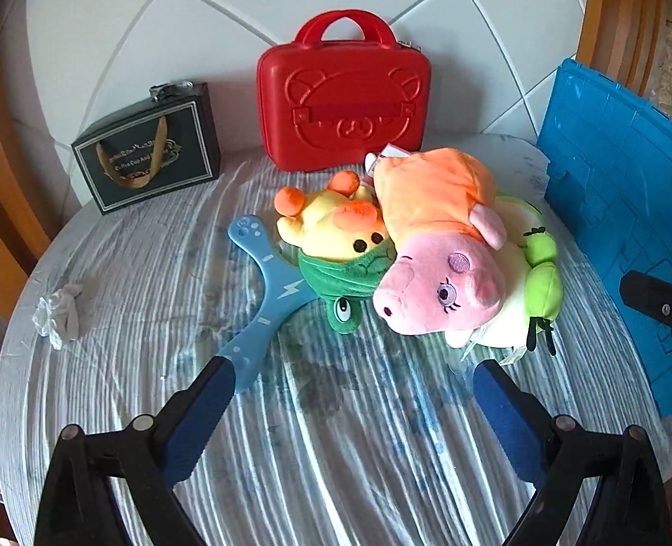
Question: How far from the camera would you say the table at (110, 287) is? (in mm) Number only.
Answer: 349

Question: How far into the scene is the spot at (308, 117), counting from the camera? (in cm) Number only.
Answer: 41.3

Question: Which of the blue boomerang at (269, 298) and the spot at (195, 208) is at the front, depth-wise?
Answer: blue boomerang at (269, 298)

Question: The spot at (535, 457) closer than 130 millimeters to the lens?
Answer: yes

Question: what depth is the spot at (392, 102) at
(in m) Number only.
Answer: 0.423

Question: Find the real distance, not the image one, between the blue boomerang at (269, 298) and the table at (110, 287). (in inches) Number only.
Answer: 10.3

